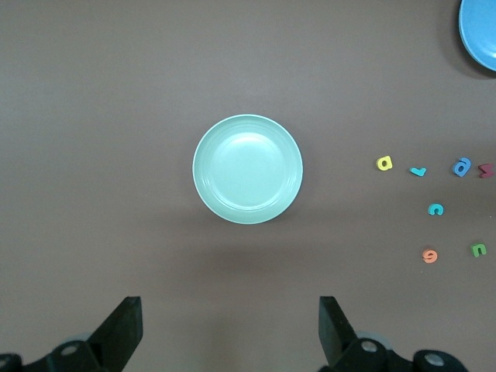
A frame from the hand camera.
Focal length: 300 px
[INFO] the pale mint-green plate @ (246,160) lateral offset from jaws: 0.3 cm right.
[INFO] Vertical direction from the tool axis to the pale mint-green plate @ (246,160) in wrist view: Up.
[INFO] forward reach from the fingertips to the pale mint-green plate @ (246,160): 39.6 cm.
